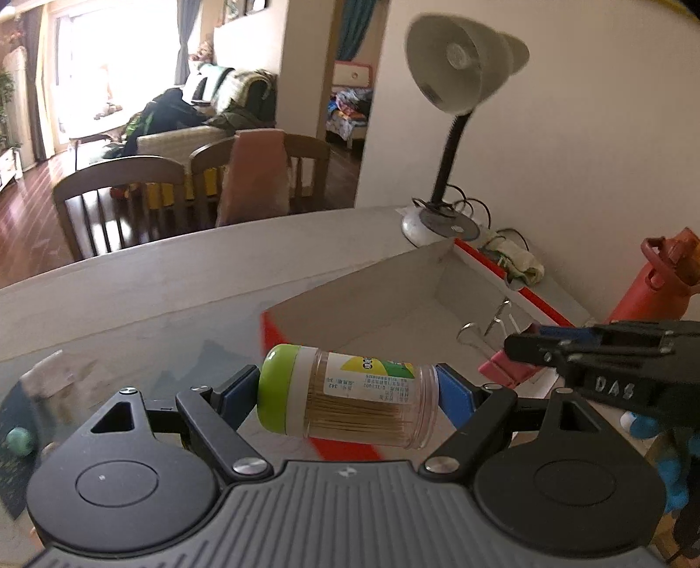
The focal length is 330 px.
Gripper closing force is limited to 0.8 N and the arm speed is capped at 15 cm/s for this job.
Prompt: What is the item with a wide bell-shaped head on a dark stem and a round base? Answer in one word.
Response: Lamp

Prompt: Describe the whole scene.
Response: A black gripper holds a clear container with a green lid above a table, where an open white box with red edges holds a pink-and-metal item. Another dark gripper reaches in from the right, and a lamp stands behind the box. Beyond the table are wooden chairs, a sofa piled with fabric and a bright window.

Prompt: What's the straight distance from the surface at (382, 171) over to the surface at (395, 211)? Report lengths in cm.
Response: About 45.4 centimeters apart.

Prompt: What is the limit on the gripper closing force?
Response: The gripper closing force is limited to 0.8 N.

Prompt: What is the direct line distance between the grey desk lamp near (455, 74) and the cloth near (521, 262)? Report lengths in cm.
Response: Straight line: 38.1 centimeters.

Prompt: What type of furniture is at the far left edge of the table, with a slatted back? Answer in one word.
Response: Chair

